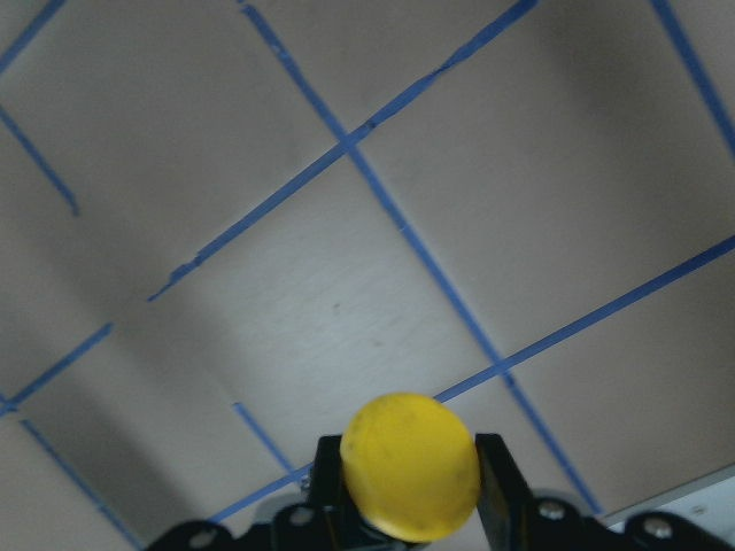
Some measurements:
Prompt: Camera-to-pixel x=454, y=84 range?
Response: 15.7 inches.

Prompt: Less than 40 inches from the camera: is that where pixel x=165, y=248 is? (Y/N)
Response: Y.

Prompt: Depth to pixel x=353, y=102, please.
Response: 16.2 inches.

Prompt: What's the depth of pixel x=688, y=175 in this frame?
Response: 15.8 inches.

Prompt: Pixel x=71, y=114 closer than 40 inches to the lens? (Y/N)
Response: Y.

